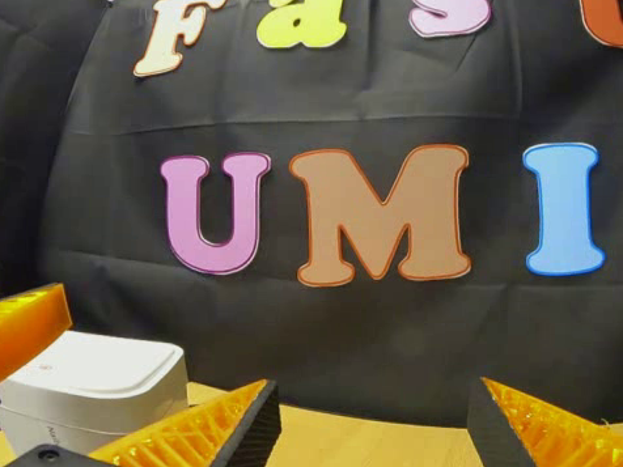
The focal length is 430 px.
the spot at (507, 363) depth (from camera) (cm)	72.3
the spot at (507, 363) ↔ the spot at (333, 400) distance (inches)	14.4
